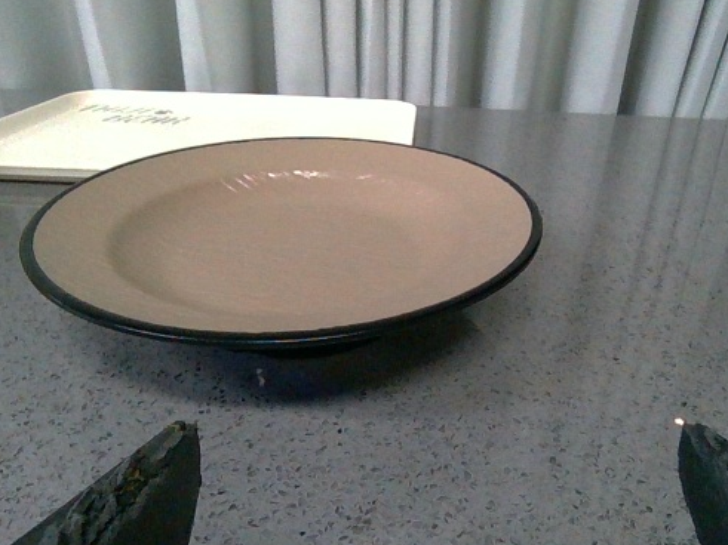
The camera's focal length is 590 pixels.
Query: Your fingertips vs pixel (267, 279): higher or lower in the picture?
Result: lower
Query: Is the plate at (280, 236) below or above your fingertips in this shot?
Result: above
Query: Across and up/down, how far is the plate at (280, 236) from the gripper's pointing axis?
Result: left 61 millimetres; down 56 millimetres
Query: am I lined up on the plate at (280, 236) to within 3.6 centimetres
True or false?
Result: false
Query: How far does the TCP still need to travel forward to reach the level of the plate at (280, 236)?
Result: 218 millimetres
